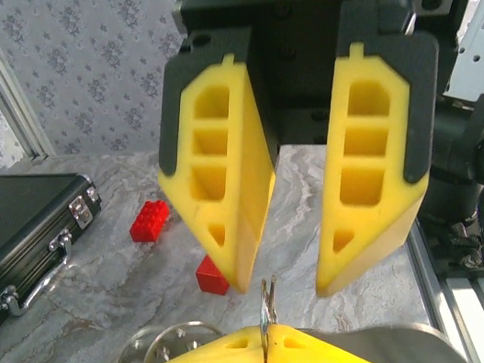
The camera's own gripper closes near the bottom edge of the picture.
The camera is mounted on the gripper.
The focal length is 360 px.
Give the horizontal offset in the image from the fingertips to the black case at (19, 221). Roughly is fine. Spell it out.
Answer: Left by twenty-nine centimetres.
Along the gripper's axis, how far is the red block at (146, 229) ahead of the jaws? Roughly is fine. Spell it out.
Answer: Thirty-four centimetres.
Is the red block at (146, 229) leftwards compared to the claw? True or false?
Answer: True.
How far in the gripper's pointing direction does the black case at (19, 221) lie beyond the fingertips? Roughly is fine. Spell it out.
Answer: Thirty-one centimetres.
